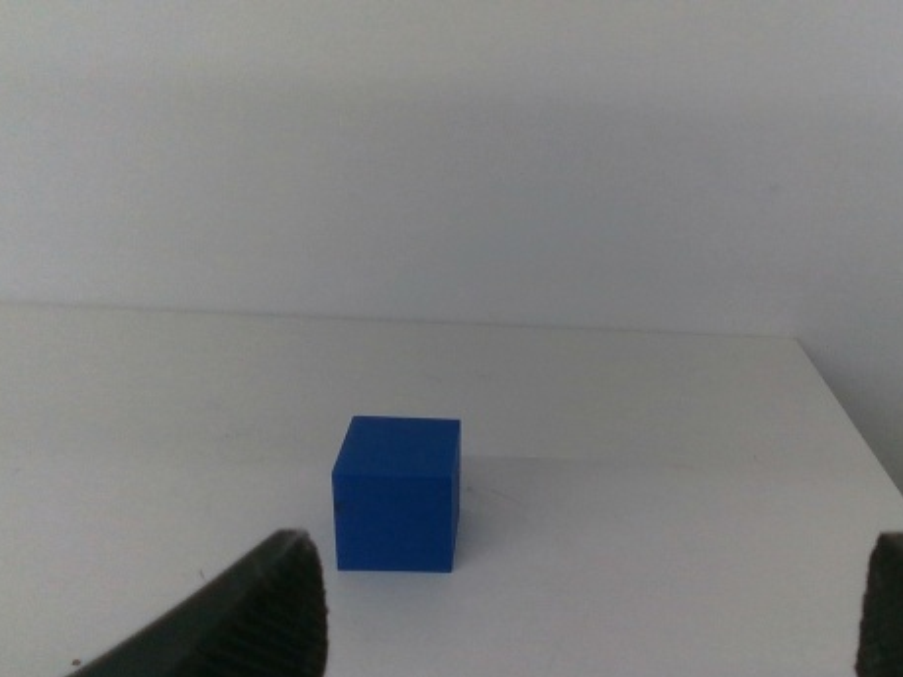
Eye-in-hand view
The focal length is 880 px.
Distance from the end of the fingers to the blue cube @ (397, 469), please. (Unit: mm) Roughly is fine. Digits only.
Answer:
264
